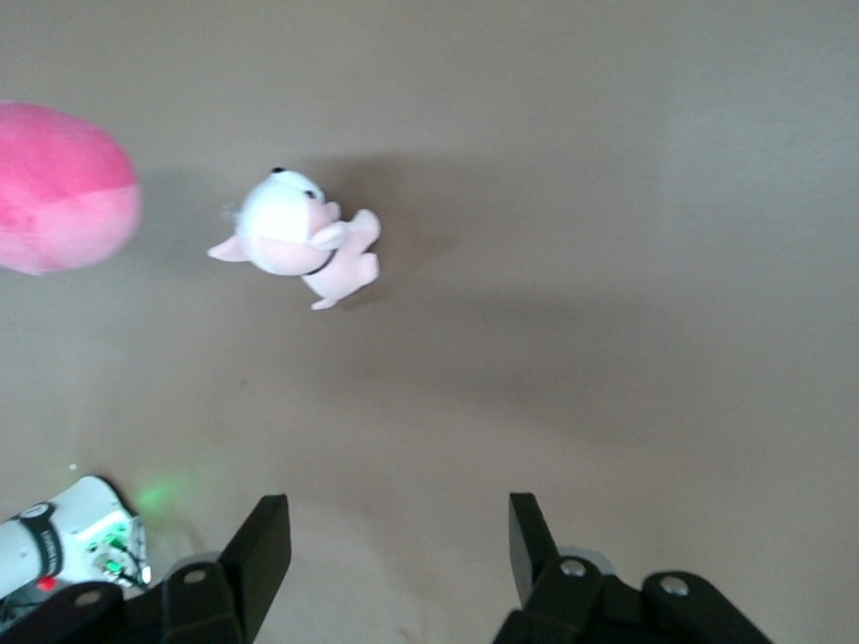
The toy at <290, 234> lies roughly 42.7 cm from the fingertips.
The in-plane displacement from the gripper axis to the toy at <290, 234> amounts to 13.3 cm left and 10.9 cm up.
